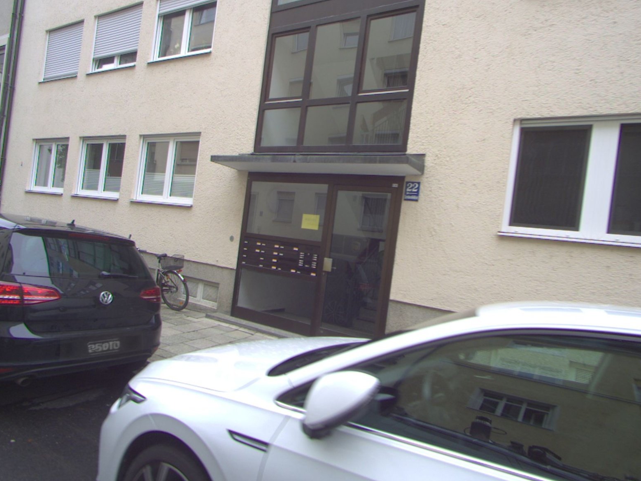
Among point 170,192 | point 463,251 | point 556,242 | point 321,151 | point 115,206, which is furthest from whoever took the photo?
point 115,206

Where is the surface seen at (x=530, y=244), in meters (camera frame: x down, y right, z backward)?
(0.05, 2.40, -4.62)

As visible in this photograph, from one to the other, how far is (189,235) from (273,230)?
5.12 ft

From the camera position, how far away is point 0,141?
1158cm

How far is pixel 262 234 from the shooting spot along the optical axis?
7.22 meters

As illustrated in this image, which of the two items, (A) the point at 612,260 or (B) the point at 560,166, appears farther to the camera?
(B) the point at 560,166

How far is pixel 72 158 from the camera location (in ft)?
32.0

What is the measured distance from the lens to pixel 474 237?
4.94 metres

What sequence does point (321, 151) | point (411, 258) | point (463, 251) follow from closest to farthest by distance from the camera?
point (463, 251) → point (411, 258) → point (321, 151)

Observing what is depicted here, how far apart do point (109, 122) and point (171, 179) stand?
7.73 feet

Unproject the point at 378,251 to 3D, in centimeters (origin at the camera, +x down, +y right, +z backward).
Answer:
(23, 125, -864)

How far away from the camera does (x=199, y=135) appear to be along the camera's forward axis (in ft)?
25.1

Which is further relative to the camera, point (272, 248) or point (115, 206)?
point (115, 206)

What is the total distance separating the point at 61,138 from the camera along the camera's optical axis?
395 inches

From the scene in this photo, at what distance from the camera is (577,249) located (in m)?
4.39

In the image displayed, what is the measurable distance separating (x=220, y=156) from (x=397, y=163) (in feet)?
11.9

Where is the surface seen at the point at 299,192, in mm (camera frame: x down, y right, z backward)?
(-880, -400, -7773)

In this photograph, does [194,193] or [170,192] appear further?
[170,192]

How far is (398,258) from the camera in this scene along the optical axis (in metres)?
5.40

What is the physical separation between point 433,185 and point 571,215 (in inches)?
61.6

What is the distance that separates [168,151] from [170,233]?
63.1 inches

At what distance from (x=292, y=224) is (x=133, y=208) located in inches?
132

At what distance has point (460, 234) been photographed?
5040 millimetres
